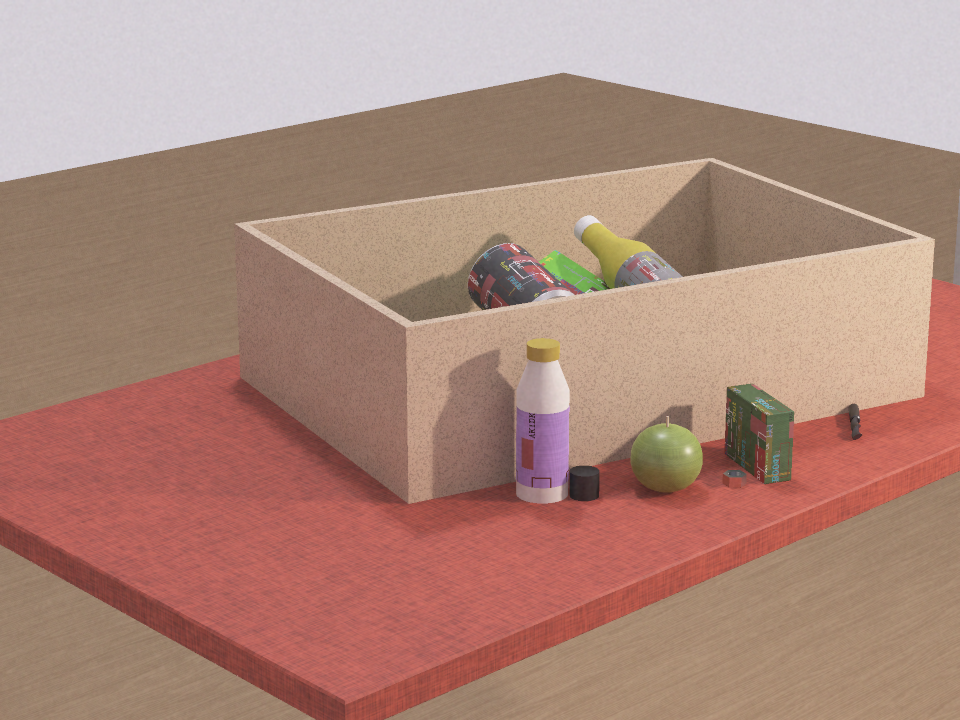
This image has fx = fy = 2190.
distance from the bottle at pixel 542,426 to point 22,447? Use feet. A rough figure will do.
Somewhere around 2 feet.
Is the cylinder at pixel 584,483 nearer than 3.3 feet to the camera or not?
no
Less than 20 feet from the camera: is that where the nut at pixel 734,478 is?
yes
